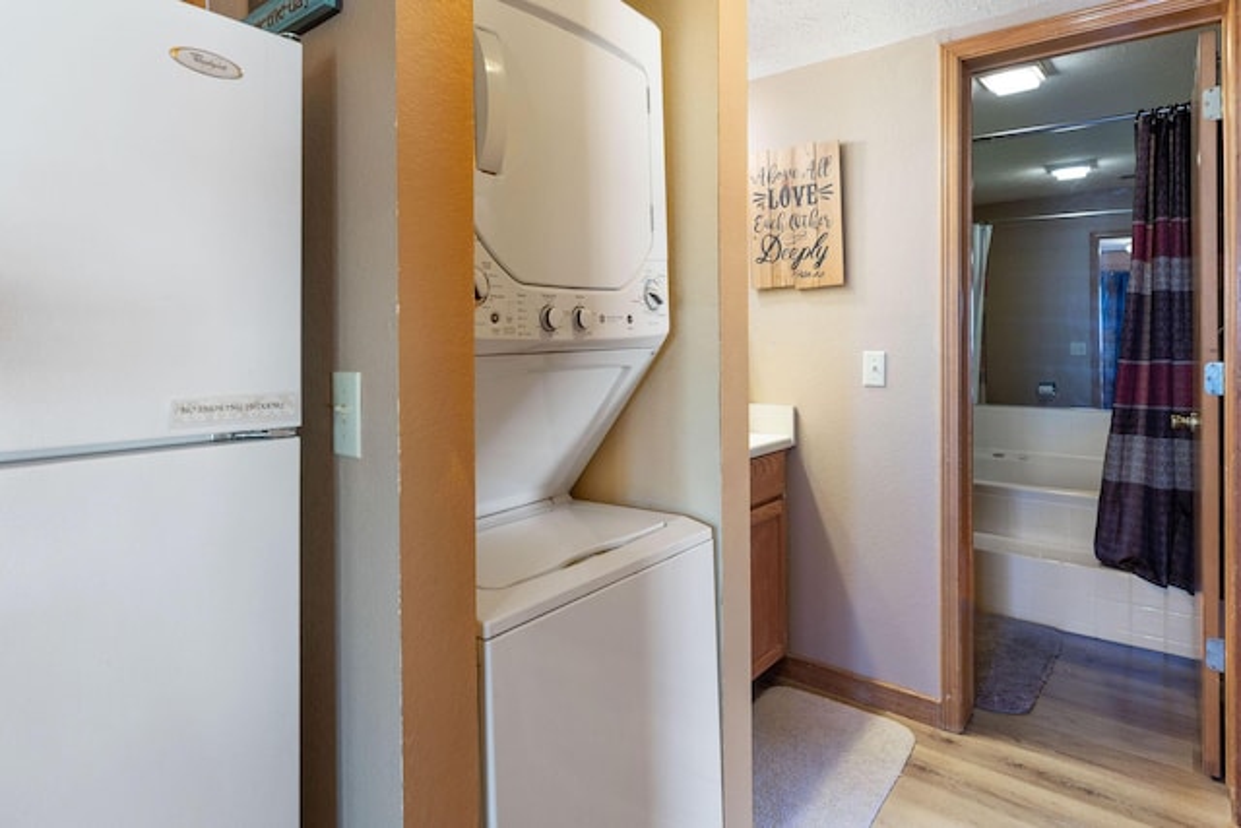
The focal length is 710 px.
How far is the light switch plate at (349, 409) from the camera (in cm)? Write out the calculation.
Edge pixels: (347, 371), (347, 458)
Actual size ≈ 11.5 cm
Size in pixels = 458 − 371 = 87 px
Distance from the camera = focal length × actual size ÷ size in pixels = 710 × 11.5 ÷ 87 = 93.9 cm
